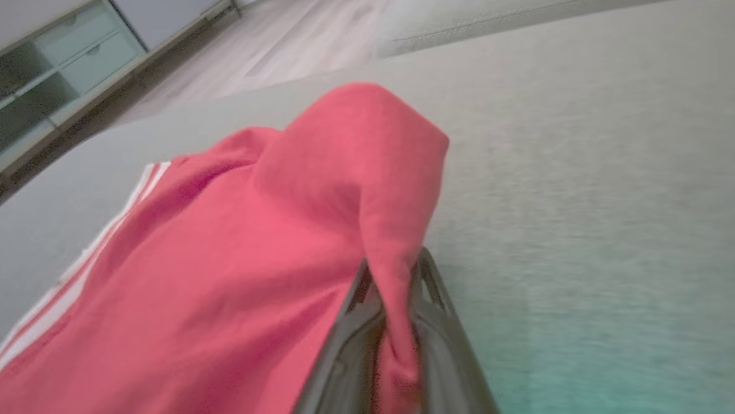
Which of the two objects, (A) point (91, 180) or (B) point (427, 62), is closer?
(B) point (427, 62)

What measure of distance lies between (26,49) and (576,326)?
2337 mm

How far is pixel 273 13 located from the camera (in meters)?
2.499

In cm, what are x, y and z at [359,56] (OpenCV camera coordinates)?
(-3.0, -57.4, 142.3)

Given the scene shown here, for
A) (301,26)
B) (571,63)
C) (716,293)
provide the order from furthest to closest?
(301,26)
(571,63)
(716,293)

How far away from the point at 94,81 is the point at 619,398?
2.333m

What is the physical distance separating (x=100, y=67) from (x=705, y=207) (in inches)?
93.15

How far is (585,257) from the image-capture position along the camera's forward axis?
0.120 m

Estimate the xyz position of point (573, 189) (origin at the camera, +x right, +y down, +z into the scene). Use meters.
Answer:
(0.084, -0.007, 0.142)

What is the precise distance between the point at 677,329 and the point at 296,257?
123 millimetres

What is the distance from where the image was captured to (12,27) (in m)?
1.807

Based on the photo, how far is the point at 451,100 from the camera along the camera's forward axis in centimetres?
22.6

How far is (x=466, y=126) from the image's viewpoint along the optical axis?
19.8 cm

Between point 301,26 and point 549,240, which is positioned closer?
point 549,240

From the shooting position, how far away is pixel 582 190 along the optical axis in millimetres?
140

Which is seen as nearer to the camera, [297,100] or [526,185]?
[526,185]

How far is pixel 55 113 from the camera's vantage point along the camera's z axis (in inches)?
68.39

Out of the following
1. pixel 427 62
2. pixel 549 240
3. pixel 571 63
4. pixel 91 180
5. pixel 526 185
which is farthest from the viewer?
pixel 91 180

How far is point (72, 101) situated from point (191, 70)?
1.972ft

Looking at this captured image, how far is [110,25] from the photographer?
6.318 feet

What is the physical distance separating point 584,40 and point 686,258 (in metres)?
0.178

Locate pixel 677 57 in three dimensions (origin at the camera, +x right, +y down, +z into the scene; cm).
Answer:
(16.6, -8.1, 18.3)

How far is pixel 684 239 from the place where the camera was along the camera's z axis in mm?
112
